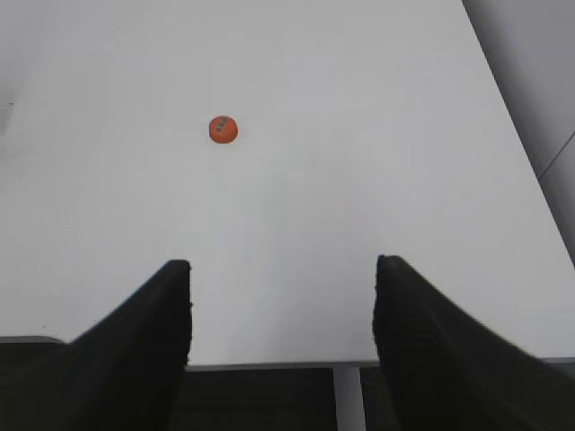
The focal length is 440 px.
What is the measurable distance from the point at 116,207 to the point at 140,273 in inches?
2.80

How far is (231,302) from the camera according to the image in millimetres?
352

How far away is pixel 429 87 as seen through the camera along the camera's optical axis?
48.1cm

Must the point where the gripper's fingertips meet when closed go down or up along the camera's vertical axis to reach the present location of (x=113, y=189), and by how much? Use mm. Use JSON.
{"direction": "up", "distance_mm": 35}

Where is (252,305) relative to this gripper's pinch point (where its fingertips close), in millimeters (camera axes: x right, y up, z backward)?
(-28, -59, -230)

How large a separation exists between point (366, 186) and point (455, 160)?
0.309ft

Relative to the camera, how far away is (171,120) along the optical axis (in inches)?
17.82

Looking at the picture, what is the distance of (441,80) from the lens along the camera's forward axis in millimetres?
487

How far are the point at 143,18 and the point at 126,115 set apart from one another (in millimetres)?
155

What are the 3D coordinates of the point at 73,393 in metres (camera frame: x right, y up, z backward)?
(-0.031, -0.028, -0.064)

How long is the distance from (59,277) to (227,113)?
218 millimetres

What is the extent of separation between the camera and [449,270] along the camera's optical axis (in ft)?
1.211

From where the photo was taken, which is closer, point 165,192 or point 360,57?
point 165,192

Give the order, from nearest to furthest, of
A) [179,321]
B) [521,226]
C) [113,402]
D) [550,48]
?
[113,402], [179,321], [521,226], [550,48]

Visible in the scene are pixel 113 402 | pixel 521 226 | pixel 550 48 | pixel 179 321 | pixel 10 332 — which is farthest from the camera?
pixel 550 48

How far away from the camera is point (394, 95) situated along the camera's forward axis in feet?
1.556

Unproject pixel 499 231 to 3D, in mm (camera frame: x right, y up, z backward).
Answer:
(184, -28, -389)

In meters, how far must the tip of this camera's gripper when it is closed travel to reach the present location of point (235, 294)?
0.243

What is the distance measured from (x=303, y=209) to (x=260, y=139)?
91 mm

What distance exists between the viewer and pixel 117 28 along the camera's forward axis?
52.7 centimetres

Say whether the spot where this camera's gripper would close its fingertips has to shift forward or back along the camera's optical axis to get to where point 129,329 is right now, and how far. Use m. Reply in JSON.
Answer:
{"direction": "back", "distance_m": 0.038}

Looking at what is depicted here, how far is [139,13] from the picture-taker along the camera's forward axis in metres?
0.542

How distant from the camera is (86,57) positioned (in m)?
0.500

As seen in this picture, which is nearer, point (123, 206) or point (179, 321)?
point (179, 321)

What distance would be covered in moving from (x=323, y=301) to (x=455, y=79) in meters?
0.296

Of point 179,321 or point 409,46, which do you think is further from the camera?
point 409,46

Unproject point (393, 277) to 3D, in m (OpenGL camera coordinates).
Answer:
(0.024, -0.018, -0.102)
